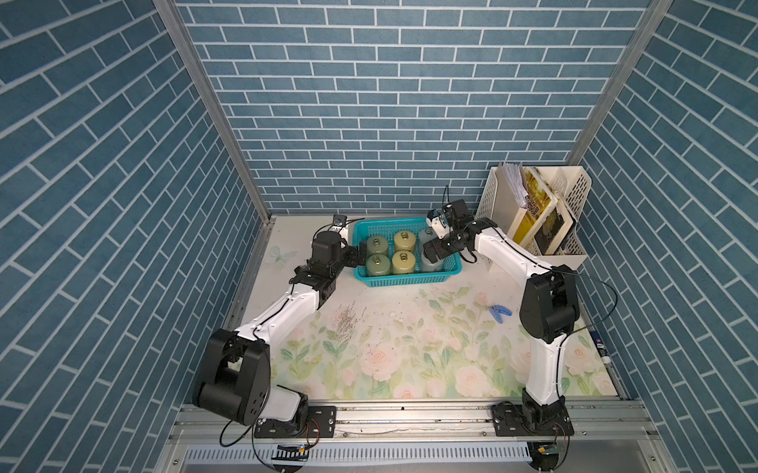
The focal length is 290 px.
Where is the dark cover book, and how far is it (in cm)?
(558, 221), 95.4 cm
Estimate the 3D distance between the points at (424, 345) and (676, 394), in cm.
61.2
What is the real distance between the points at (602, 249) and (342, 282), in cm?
86.4
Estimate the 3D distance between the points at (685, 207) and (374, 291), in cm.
84.7
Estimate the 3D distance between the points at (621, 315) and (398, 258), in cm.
68.7
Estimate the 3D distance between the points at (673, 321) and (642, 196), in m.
0.322
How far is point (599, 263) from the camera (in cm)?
94.2
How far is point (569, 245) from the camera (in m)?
1.098
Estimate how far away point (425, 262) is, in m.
0.986
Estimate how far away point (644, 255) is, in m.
0.773
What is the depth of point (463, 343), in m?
0.891
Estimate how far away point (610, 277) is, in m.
0.901
